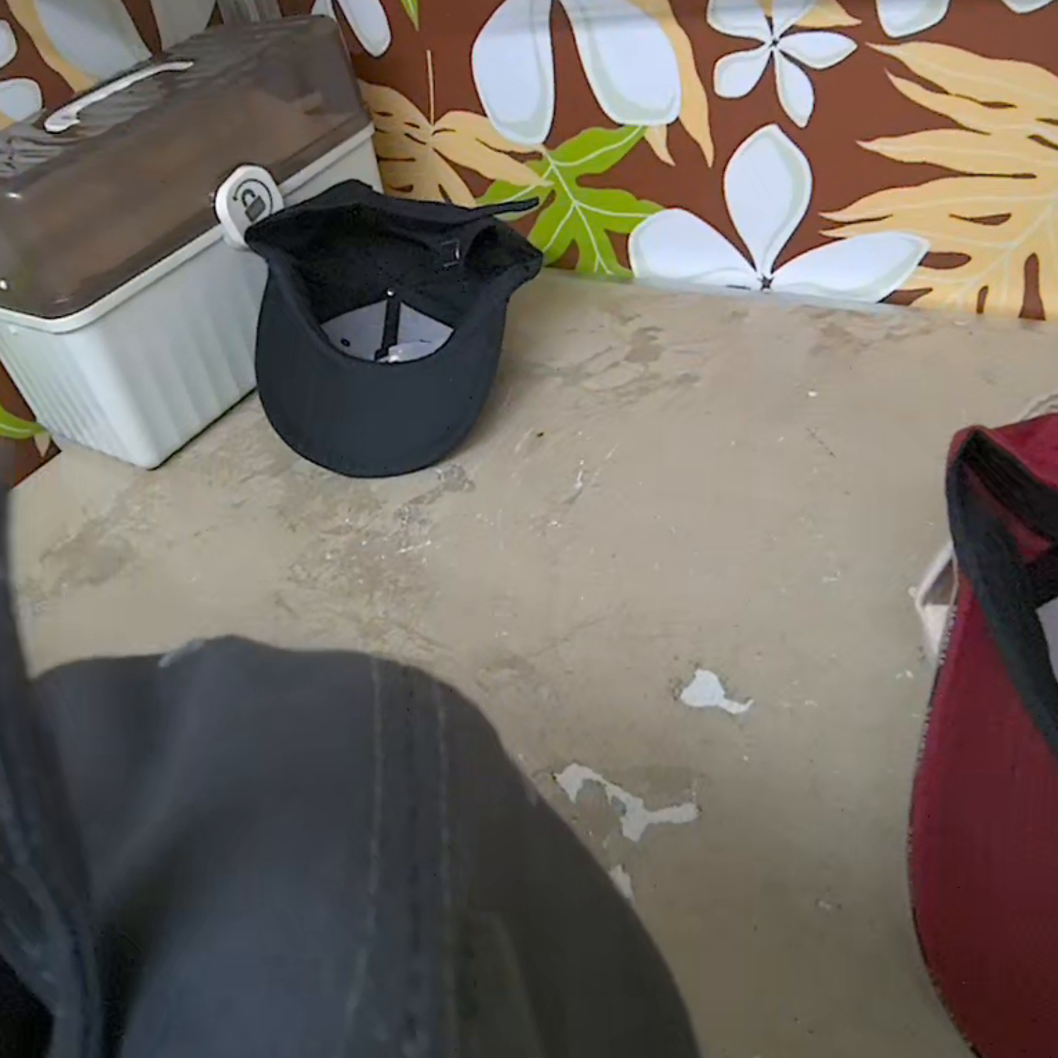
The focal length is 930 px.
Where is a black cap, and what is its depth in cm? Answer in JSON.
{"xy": [394, 274], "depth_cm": 74.8}
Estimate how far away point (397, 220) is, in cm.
70.7
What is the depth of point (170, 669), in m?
0.133
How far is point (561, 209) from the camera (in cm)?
80.3
